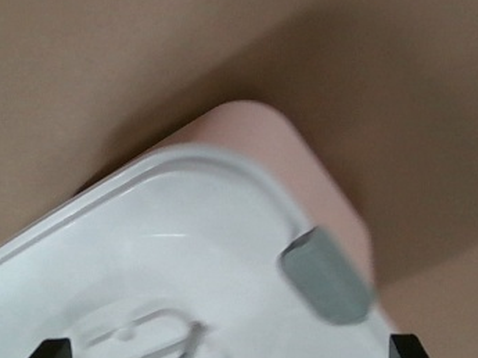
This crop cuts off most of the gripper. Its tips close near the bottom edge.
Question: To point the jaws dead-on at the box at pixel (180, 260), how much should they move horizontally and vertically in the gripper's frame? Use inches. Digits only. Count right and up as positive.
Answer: (-1.6, -1.1)

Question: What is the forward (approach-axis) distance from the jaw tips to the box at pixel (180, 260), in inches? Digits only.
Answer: 6.6

